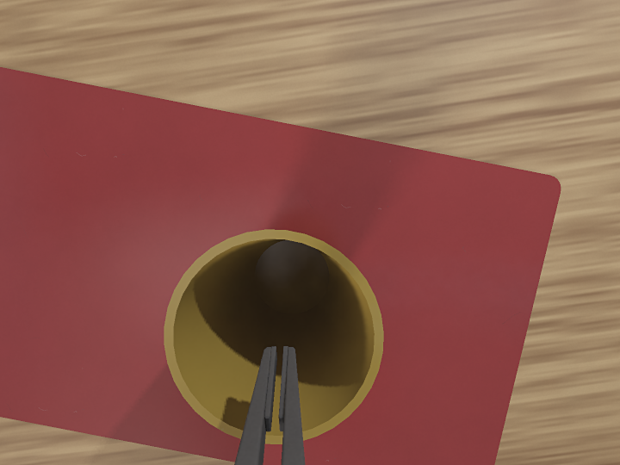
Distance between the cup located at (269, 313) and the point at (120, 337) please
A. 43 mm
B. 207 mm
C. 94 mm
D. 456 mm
C
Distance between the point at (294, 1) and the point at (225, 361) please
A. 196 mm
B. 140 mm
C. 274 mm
A
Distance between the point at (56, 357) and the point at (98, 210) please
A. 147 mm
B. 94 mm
B
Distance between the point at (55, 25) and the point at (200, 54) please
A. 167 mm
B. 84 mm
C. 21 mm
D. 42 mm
B
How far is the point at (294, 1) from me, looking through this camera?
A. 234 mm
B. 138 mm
A
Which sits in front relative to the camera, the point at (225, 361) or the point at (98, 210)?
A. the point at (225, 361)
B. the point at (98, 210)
A
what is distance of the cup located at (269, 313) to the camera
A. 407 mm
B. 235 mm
B
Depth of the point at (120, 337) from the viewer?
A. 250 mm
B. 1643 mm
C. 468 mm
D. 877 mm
A
